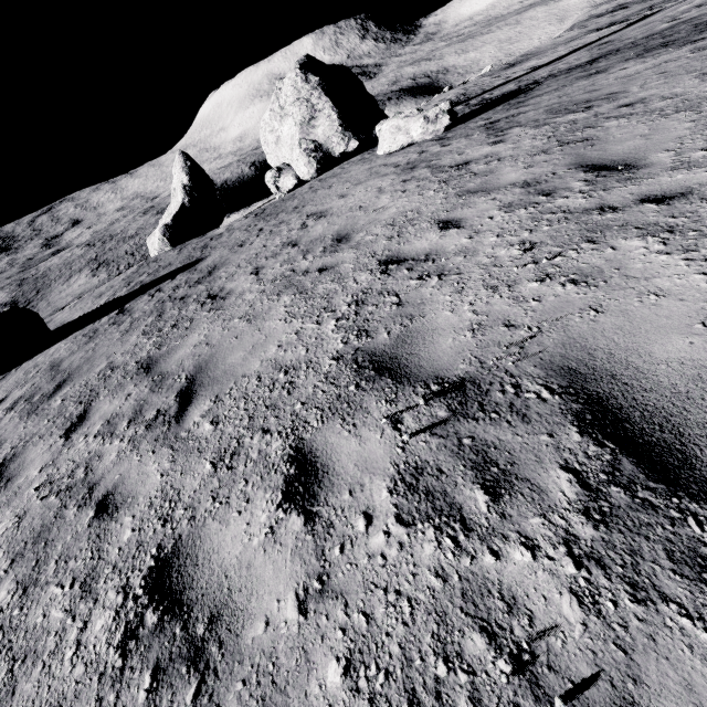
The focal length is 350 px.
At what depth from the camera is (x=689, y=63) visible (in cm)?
643

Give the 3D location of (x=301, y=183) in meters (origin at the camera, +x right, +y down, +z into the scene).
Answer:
(-3.29, -10.63, 22.16)

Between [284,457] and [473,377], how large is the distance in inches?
60.3

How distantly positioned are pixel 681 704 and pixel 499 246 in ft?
11.9

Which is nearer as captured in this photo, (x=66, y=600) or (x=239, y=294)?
(x=66, y=600)

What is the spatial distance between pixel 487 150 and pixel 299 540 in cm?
812

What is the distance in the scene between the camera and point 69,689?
1.95 metres

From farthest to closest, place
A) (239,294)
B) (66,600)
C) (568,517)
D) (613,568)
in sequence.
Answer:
(239,294)
(66,600)
(568,517)
(613,568)

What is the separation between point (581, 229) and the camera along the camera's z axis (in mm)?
3494

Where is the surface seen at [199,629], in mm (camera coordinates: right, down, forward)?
(-838, 1498, 1922)

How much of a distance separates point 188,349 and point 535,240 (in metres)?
4.81

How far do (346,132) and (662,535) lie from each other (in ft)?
72.7

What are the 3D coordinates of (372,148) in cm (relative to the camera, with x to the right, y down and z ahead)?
(110, -1168, 2016)

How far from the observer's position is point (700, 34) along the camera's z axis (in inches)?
312

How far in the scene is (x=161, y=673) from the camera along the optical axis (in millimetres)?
1821

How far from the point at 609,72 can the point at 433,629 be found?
41.4 feet

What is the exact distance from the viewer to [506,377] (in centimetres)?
245

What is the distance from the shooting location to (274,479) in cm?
255

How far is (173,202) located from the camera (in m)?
26.6

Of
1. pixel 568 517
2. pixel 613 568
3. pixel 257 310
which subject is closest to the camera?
pixel 613 568

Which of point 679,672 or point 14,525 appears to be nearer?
point 679,672

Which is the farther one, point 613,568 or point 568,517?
point 568,517

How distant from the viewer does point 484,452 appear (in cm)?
207
